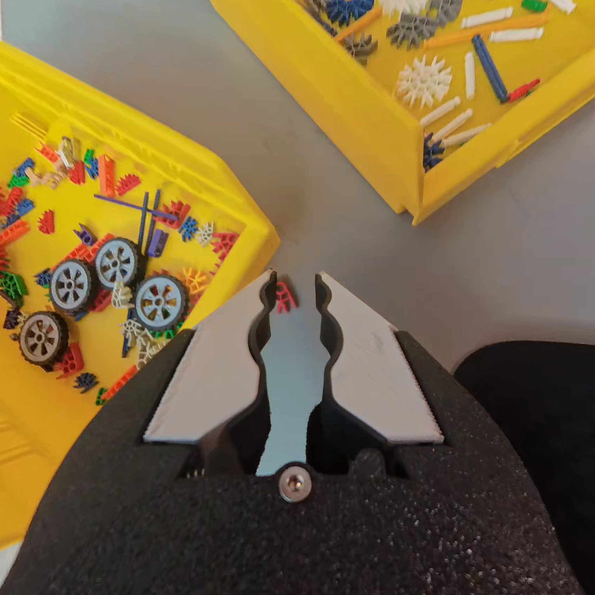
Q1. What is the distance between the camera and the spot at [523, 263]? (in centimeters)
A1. That's 18.9 centimeters.

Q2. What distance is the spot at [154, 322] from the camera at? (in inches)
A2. 8.6 inches or so.

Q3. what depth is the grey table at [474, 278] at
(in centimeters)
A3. 19.4 centimeters from the camera.

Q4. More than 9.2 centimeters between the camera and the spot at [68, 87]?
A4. yes

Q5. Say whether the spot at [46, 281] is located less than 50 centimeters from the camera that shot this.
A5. yes

